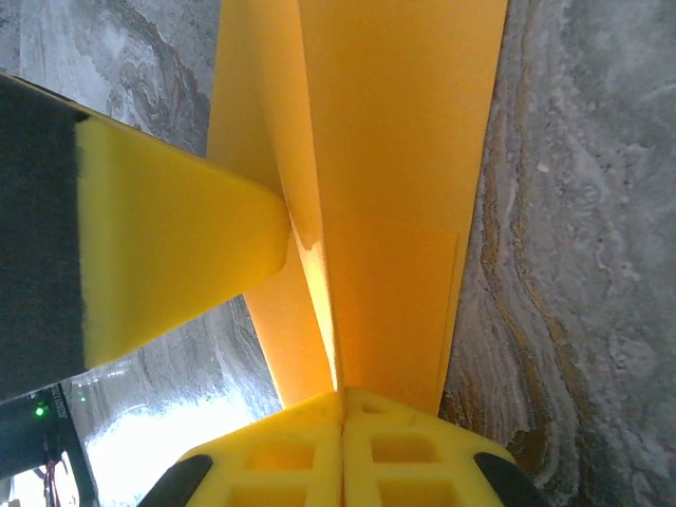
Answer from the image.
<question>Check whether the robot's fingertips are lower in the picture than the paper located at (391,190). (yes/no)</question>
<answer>Yes</answer>
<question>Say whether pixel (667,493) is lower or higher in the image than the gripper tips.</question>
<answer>Lower</answer>
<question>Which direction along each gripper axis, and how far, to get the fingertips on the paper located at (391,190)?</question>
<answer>0.4 inches to the right, then 1.8 inches up, then 0.9 inches forward</answer>
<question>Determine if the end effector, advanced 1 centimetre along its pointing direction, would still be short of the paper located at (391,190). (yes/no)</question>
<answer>Yes</answer>
